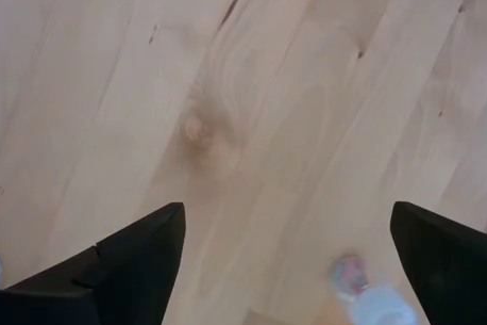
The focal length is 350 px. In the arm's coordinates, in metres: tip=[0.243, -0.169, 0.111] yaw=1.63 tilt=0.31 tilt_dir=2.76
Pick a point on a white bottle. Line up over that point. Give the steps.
White bottle: pixel (382, 315)
Going straight down, the gripper lands at: (245, 177)
Gap right in the picture ≈ 0.067 m
Gap up in the picture ≈ -0.069 m
Picture right, in the arm's axes = (cos(yaw), sin(yaw)) = (cos(1.63), sin(1.63)) = (-0.059, 0.998)
Picture up, in the arm's axes = (-sin(yaw), cos(yaw)) = (-0.998, -0.059)
Move = gap right × picture right + gap up × picture up = 0.067 × (-0.059, 0.998) + (-0.069) × (-0.998, -0.059) = (0.065, 0.071) m
Target = tip + move = (0.243, -0.169) + (0.065, 0.071) = (0.308, -0.098) m
Distance to move = √(0.065² + 0.071²) = 0.096 m
Lined up already (within 0.02 m)? 0.096 ≥ 0.02, so no
